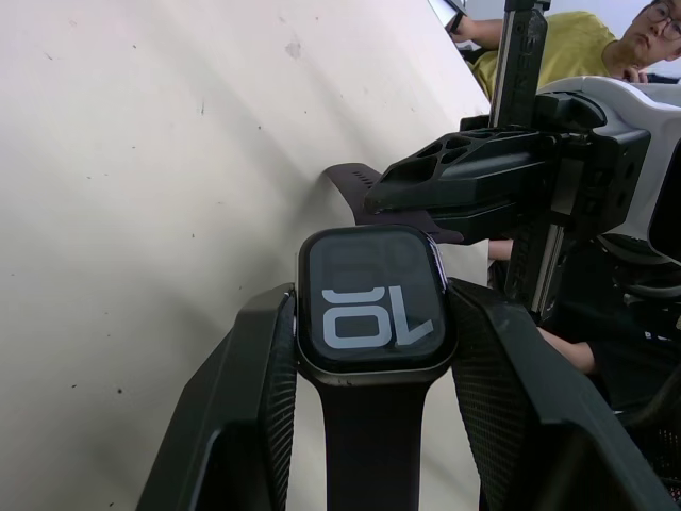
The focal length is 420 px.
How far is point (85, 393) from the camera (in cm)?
10.9
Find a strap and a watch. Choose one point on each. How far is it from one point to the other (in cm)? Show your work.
Strap: at (372, 423), depth: about 9.2 cm
Watch: at (377, 334), depth: about 8.6 cm
Difference in the image plane: about 2.1 cm
Depth difference = 9.2 - 8.6 = 0.6 cm
Total distance = sqrt(difference in the image plane^2 + depth difference^2) = sqrt(2.1^2 + 0.6^2) = 2.2 cm
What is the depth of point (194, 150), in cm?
16.9
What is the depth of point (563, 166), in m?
0.145
